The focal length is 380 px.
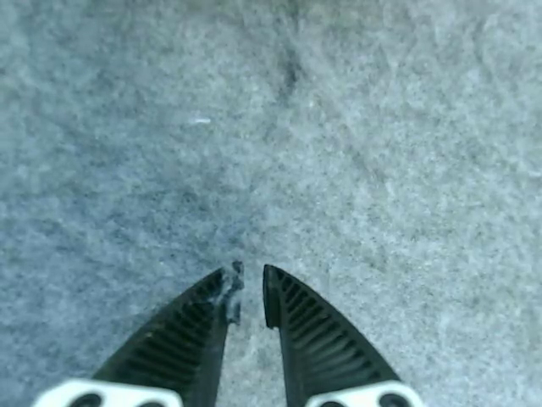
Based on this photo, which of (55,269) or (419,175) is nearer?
(55,269)

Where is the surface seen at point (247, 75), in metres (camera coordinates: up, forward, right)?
(0.045, 0.135, -0.012)

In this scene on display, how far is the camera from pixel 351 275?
0.136 metres

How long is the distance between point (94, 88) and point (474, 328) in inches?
6.24

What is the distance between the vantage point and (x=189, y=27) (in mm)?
133

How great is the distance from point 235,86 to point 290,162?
0.033 meters

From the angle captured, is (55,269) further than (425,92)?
No

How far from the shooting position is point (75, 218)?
0.400 feet

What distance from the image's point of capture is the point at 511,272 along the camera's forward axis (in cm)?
14.6

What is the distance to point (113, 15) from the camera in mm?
129

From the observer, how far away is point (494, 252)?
0.146m

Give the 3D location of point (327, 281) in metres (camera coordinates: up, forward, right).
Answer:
(-0.027, 0.134, 0.016)

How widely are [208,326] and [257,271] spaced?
0.036 meters

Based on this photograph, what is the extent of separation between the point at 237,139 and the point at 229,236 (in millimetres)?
34

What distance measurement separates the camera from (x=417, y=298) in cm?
14.0

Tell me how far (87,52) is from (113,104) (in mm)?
19

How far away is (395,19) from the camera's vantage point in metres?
0.146

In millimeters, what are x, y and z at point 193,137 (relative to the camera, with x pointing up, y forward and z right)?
(23, 130, -30)

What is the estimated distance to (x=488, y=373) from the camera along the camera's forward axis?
142 mm

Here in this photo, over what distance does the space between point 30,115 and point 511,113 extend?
6.82 inches
